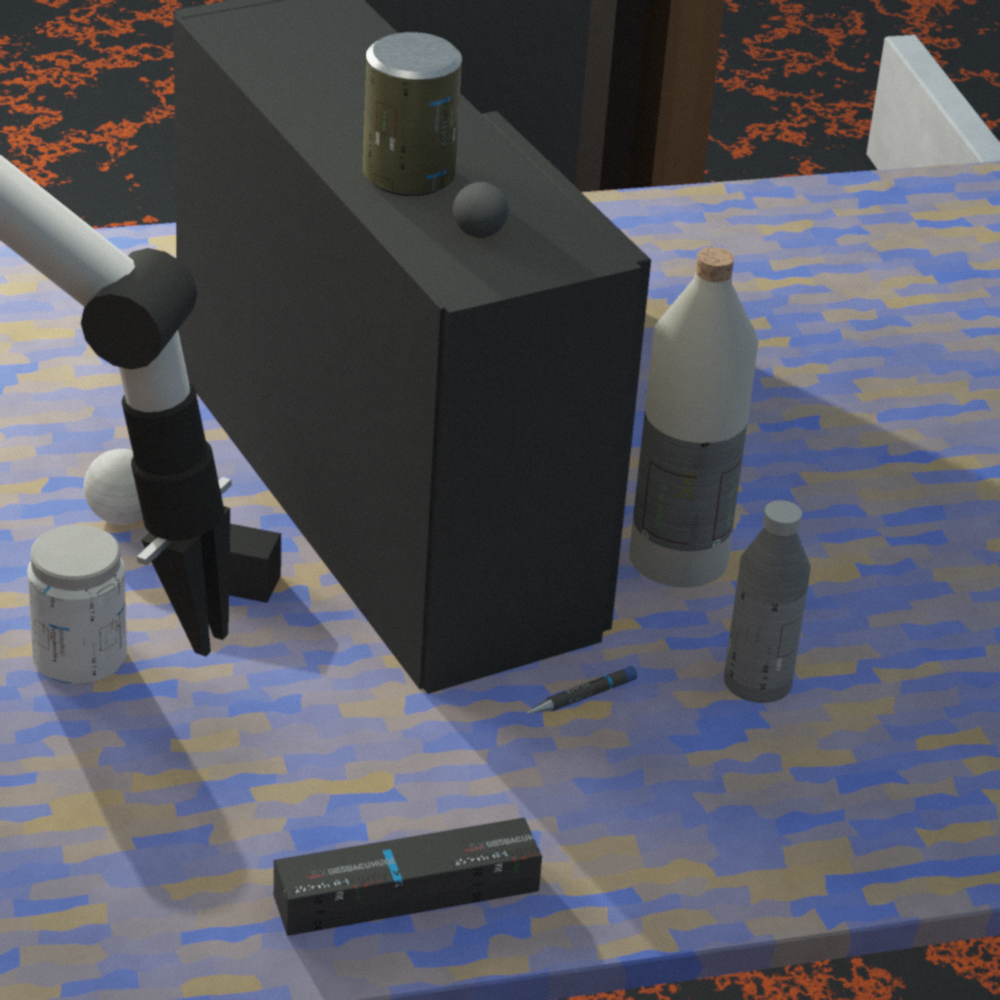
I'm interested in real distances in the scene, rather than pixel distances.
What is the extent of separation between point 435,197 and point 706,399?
29.1 cm

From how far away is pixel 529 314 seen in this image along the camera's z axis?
207.8cm

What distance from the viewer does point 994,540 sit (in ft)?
8.127

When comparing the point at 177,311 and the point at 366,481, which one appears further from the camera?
the point at 366,481

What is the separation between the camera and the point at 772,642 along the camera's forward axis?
223.7 centimetres

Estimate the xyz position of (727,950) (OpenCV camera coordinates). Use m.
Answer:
(0.170, 0.336, 2.047)

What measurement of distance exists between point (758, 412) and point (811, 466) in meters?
0.095

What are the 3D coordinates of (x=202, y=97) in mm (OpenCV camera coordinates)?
(-259, -350, 2384)

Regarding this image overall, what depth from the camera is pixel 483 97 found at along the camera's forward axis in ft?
8.574

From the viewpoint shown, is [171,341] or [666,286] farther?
[666,286]

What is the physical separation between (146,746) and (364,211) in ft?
1.507

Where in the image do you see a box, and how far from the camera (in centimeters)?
[406, 876], 203.3 centimeters

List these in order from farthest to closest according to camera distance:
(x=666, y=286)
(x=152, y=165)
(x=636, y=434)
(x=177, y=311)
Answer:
(x=152, y=165), (x=666, y=286), (x=636, y=434), (x=177, y=311)

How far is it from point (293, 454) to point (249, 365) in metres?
0.101

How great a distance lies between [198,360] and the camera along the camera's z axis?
2.561 metres

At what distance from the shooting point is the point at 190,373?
2590 mm

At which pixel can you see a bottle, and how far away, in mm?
(768, 608), 2216 mm

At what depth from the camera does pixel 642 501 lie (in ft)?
7.774

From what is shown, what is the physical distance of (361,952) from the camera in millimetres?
2020
